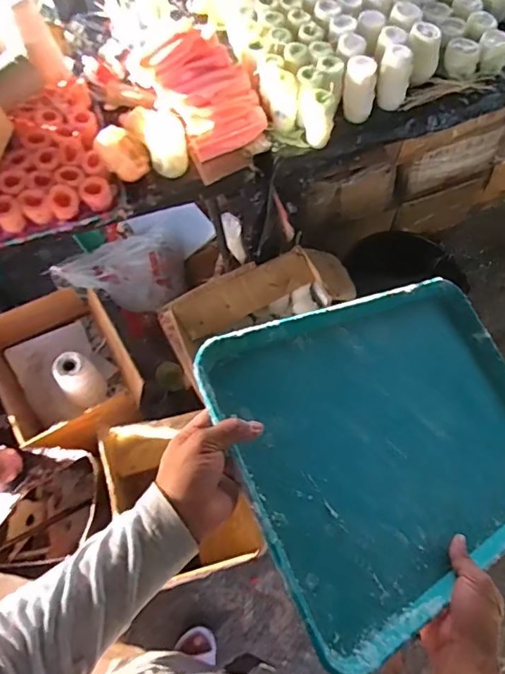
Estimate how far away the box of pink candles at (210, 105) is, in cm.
98.0
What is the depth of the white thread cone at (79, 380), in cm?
122.9
